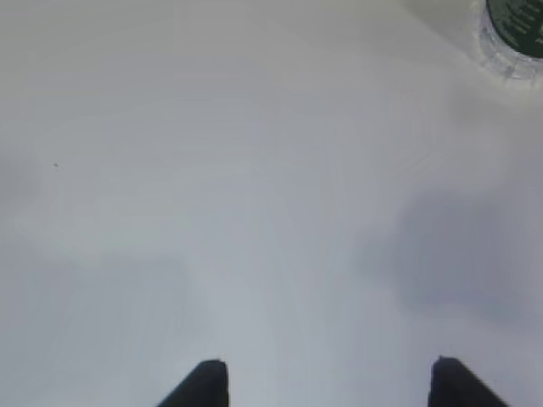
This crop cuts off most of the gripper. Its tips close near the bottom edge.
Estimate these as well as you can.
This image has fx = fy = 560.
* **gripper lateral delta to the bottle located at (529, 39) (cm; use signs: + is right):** +10.7
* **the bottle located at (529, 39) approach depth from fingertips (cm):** 21.4
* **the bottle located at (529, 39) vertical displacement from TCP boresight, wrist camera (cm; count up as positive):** +7.2
